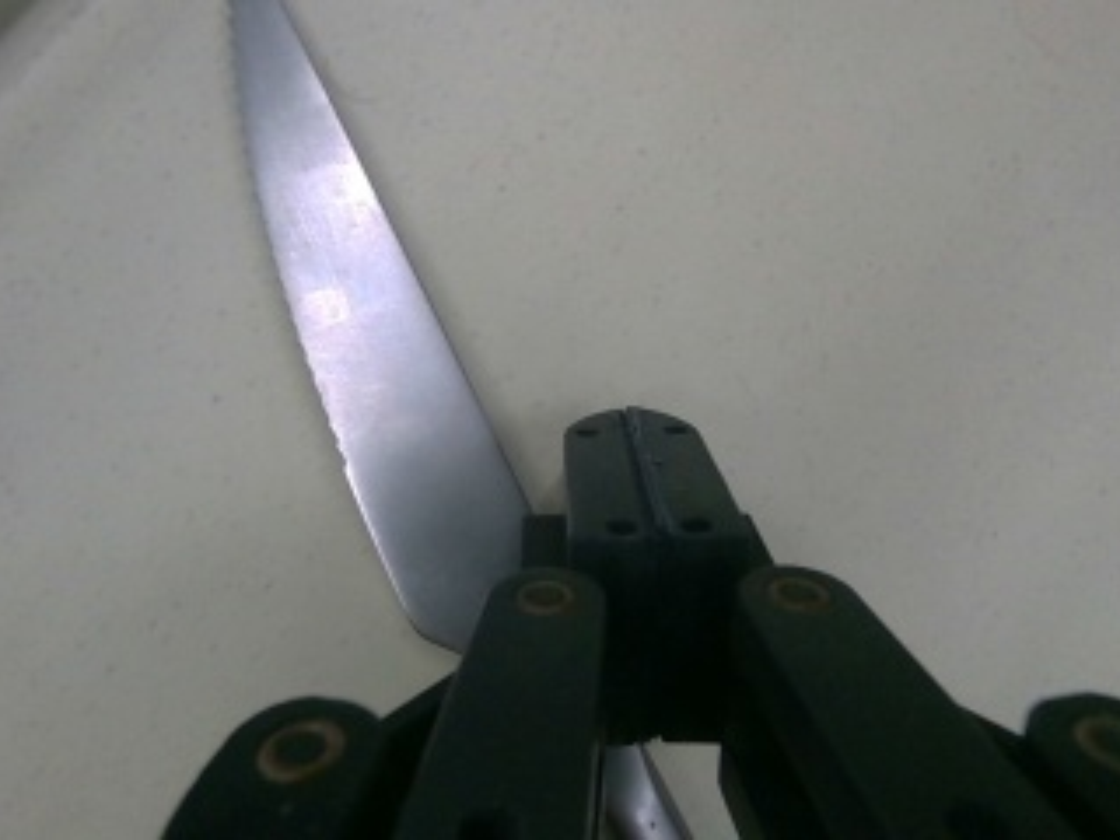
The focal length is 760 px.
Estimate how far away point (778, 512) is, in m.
0.123
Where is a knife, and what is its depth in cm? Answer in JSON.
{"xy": [365, 376], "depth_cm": 11.4}
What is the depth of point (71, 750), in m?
0.104
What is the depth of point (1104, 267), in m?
0.138
